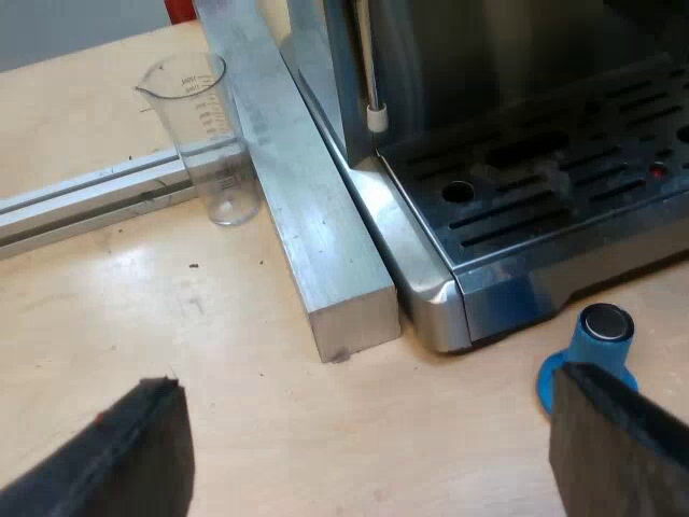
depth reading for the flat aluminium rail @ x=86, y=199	47.2cm
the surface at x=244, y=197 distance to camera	46.6cm
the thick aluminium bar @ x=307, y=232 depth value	38.9cm
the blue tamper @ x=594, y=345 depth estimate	30.0cm
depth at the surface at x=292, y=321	41.2cm
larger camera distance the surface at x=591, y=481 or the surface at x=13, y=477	the surface at x=13, y=477
